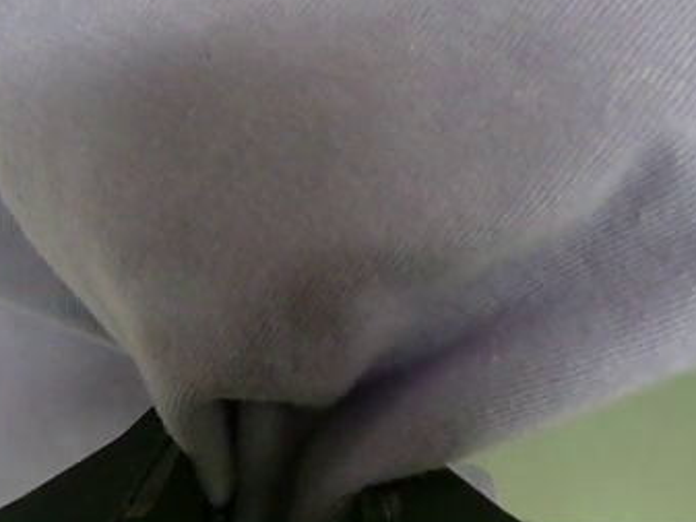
Question: Quick one: depth of the surface at 478,304?
A. 0.06 m
B. 0.10 m
Answer: B

Question: How far would I have to move to get from the surface at 350,254 to the surface at 405,494 in a straight line?
A. 0.05 m
B. 0.03 m
Answer: B

Question: Give me the depth of the surface at 356,69.
A. 0.10 m
B. 0.14 m
C. 0.07 m
D. 0.05 m
Answer: A

